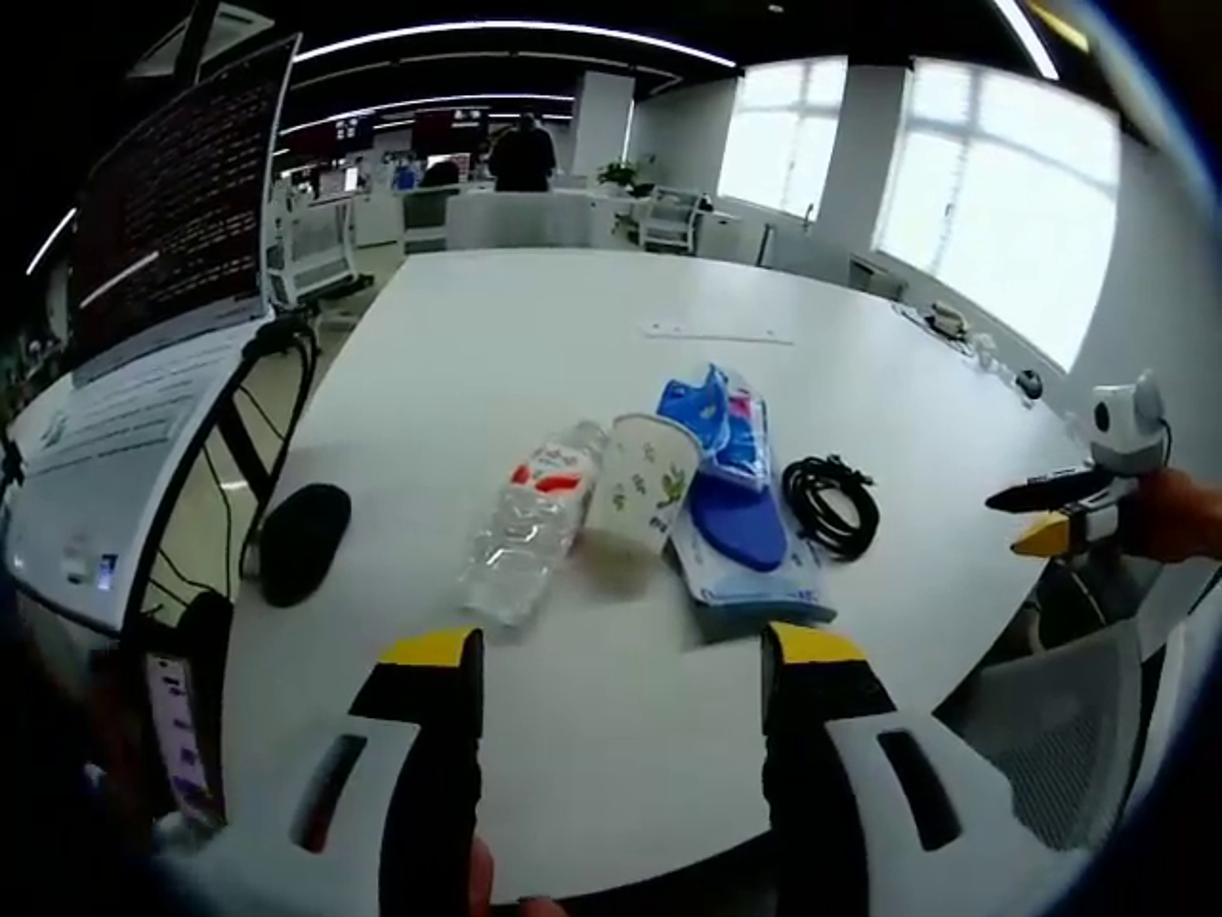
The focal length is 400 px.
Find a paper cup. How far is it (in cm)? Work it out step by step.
Position in the image: (652, 459)
Edge pixels: (626, 545), (663, 419)
Size in the image = √((663 − 626)² + (545 − 419)²) = 131 px
Actual size ≈ 8.3 cm
Distance from the camera = focal length × actual size / size in the image = 400 × 8.3 / 131 = 25.3 cm
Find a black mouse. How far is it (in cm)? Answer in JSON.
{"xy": [302, 530], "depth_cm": 21.3}
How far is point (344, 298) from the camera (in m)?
2.30
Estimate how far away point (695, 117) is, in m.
3.94
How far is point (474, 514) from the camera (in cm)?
28.5
